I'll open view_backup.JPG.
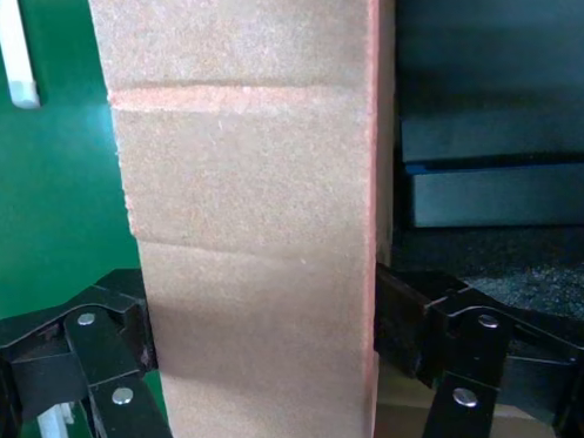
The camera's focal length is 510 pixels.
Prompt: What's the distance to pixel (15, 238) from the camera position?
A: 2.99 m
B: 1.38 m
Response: B

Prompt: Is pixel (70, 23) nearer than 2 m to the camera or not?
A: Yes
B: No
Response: A

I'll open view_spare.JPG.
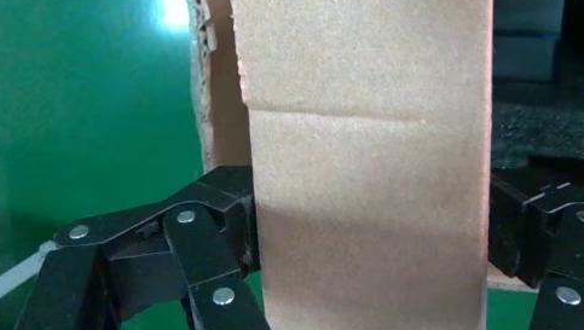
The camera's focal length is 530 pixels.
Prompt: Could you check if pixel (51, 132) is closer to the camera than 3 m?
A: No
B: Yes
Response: B

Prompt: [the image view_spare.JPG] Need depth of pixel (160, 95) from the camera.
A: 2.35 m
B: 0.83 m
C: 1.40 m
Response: C

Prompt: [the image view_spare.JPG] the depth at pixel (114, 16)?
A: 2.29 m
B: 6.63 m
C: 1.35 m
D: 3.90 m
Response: C

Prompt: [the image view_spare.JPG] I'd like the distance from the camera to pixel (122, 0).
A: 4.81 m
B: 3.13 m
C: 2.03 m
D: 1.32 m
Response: D

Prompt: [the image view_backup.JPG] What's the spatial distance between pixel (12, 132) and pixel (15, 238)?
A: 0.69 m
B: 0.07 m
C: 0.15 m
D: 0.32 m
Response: D

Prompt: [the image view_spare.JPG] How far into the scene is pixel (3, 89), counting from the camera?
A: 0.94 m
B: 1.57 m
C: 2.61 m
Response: B

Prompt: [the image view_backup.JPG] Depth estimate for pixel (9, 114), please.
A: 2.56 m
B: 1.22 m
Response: B

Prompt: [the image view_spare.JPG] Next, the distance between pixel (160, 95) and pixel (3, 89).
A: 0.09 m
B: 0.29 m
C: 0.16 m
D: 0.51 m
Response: D

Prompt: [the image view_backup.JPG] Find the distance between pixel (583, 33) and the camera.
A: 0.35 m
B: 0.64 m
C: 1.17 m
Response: A

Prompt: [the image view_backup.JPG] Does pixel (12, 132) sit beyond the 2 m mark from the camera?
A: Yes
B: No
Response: B

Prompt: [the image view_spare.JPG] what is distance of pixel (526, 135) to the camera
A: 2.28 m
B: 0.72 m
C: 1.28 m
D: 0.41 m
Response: D

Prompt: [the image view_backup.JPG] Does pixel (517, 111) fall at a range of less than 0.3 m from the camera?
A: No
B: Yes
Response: A

